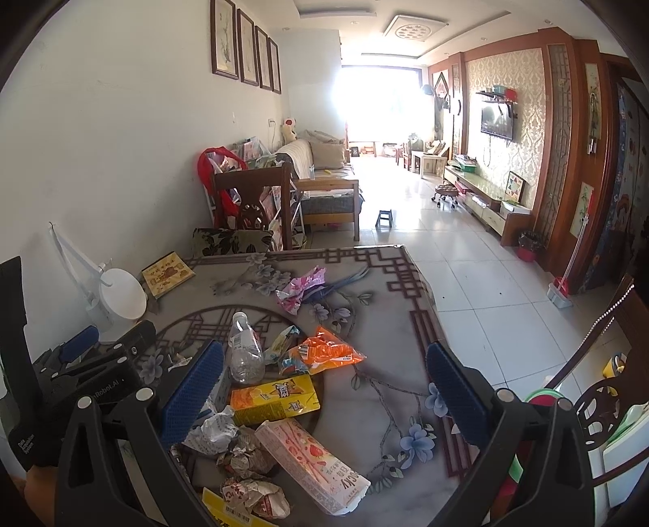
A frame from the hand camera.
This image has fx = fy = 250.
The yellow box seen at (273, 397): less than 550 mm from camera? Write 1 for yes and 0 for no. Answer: 1
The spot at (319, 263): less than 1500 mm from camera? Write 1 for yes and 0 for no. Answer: 1
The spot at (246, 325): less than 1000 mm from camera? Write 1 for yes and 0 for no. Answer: 1
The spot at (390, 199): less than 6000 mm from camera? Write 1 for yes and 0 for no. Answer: 1
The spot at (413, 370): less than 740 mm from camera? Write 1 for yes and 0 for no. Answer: 1
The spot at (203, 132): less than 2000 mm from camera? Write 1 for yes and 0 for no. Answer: 1
